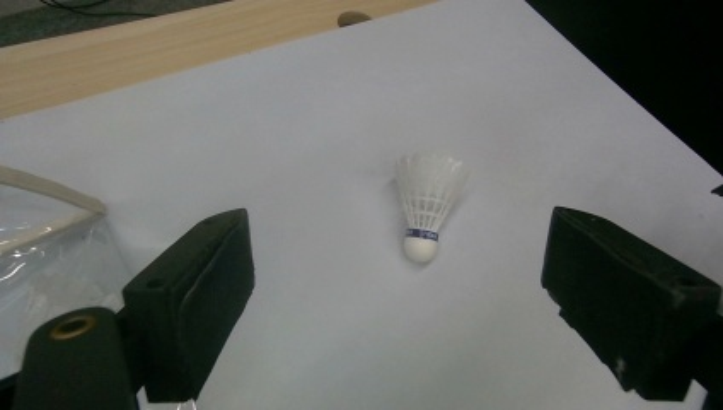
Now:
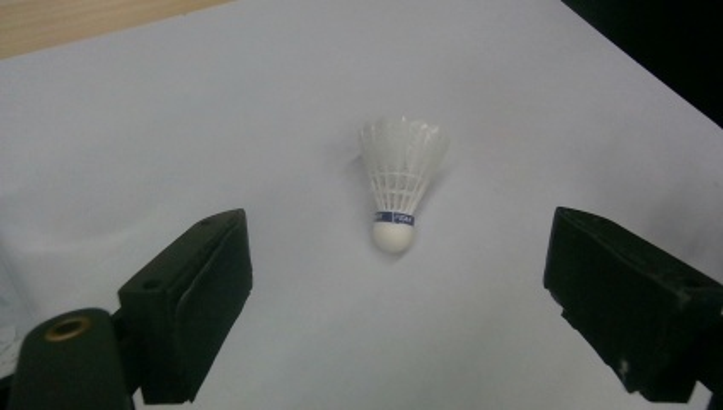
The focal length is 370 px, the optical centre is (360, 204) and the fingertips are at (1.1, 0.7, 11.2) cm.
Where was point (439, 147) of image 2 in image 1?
[461, 177]
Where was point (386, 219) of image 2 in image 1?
[415, 235]
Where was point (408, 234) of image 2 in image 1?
[433, 248]
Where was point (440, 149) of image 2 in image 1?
[462, 179]
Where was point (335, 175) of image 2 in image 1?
[371, 194]
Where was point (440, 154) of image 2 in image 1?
[462, 183]
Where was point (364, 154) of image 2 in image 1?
[398, 180]
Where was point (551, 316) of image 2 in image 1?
[551, 319]
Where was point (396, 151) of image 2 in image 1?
[426, 180]
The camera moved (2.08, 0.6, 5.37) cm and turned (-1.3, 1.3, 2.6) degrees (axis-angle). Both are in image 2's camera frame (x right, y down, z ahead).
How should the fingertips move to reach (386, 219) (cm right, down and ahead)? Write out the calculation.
Match in image 1: (415, 235)
Lens distortion: small
Corrected for the turn = (415, 235) rotated by (1.3, -1.3, -2.6) degrees = (408, 224)
Shift in x = 408 - 386 = 22 px
Pixels from centre = 408 - 360 = 48 px
Depth = (focal length × move right - pixels from centre × move ahead) / shift = (370 × 2.08 - 48 × 5.37) / 22 = (769.6 - 257.76) / 22 = 511.84 / 22 = 23.3 cm
Right of the camera = (x - centre x) × depth / focal length = (386 - 360) × 23.3 / 370 = 1.6 cm
Down from the camera = (y - centre y) × depth / focal length = (219 - 204) × 23.3 / 370 = 0.9 cm
From the fingertips = (right, down, depth) - fingertips = (1.6, 0.9, 23.3) - (1.1, 0.7, 11.2) = (0.5, 0.2, 12.1) cm
Between the fingers? no
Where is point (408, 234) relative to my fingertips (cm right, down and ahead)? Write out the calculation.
Match in image 1: (433, 248)
Lens distortion: small
Corrected for the turn = (433, 248) rotated by (1.3, -1.3, -2.6) degrees = (426, 236)
Shift in x = 426 - 408 = 18 px
Pixels from centre = 426 - 360 = 66 px
Depth = (focal length × move right - pixels from centre × move ahead) / shift = (370 × 2.08 - 66 × 5.37) / 18 = (769.6 - 354.42) / 18 = 415.18 / 18 = 23.1 cm
Right of the camera = (x - centre x) × depth / focal length = (408 - 360) × 23.1 / 370 = 3.0 cm
Down from the camera = (y - centre y) × depth / focal length = (234 - 204) × 23.1 / 370 = 1.9 cm
From the fingertips = (right, down, depth) - fingertips = (3.0, 1.9, 23.1) - (1.1, 0.7, 11.2) = (1.9, 1.2, 11.9) cm
Between the fingers? no
